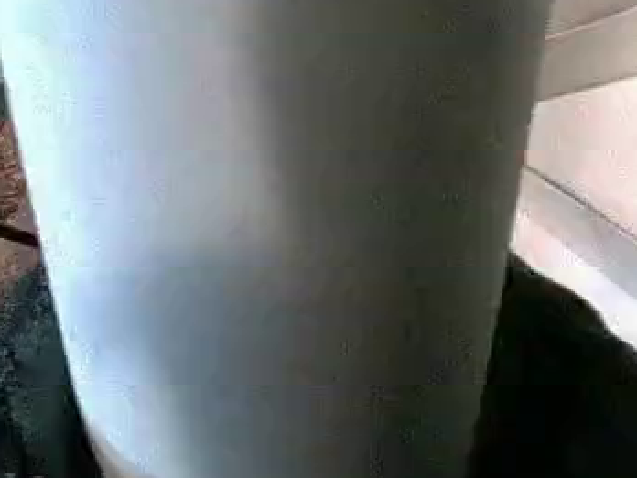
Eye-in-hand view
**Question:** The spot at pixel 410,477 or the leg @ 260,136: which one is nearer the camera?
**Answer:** The leg @ 260,136.

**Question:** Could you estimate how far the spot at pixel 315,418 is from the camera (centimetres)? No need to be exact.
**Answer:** 6 centimetres.

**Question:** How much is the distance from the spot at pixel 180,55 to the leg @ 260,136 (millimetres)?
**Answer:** 8 millimetres.

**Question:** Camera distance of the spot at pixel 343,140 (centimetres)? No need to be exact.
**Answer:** 5 centimetres.

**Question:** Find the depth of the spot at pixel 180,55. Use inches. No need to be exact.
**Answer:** 2 inches.

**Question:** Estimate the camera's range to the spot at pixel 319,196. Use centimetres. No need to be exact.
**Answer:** 5 centimetres.

